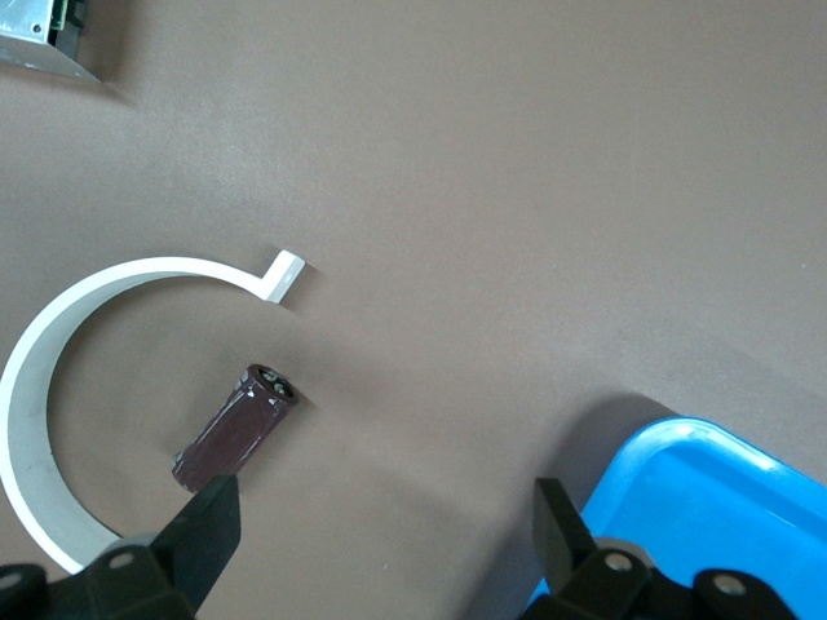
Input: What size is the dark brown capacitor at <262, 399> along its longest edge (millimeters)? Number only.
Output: 65
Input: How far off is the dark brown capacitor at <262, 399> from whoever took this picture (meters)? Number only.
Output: 0.226
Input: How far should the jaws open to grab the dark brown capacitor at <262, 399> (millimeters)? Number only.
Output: 25
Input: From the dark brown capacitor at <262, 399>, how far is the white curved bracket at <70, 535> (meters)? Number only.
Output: 0.119
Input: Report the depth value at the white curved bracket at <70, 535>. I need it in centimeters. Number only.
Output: 23.9
